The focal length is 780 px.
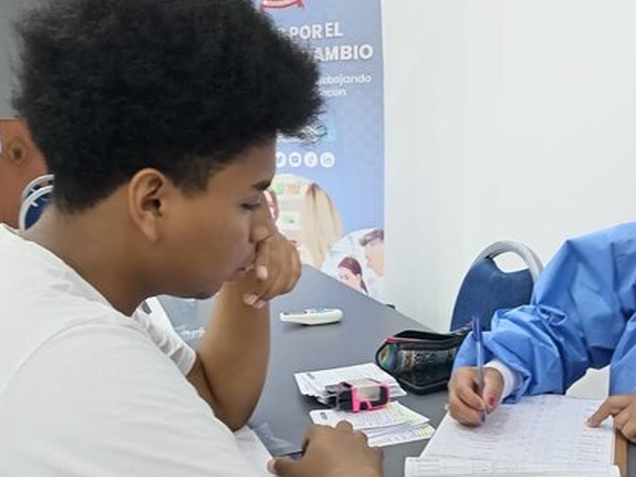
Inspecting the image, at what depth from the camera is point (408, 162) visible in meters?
3.44

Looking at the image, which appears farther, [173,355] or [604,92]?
[604,92]

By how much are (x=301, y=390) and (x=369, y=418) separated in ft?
0.57

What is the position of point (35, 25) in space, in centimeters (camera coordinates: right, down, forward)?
(-29, -22, 83)

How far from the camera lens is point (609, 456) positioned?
1.03m

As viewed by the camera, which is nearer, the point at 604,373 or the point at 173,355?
the point at 173,355

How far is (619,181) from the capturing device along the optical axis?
2.22 metres

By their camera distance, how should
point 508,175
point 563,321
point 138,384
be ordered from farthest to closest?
point 508,175
point 563,321
point 138,384

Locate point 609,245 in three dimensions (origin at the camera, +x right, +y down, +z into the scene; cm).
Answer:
(58, 1, 151)

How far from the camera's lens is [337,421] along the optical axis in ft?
4.19

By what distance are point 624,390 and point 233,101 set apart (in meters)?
0.97

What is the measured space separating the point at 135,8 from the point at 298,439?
0.71 meters

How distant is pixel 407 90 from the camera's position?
3354 mm

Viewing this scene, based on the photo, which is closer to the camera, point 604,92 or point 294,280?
point 294,280

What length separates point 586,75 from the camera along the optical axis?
2317 mm

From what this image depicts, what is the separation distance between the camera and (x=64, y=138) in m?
0.81

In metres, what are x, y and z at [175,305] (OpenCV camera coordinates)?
(-0.38, 0.18, 2.14)

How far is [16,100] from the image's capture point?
847mm

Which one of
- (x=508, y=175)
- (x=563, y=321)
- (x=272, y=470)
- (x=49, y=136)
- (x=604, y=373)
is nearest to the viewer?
(x=49, y=136)

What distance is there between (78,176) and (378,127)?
8.01 ft

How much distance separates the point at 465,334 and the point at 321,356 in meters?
0.30

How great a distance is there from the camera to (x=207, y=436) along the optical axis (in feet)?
2.24

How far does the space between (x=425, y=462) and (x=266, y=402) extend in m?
0.44
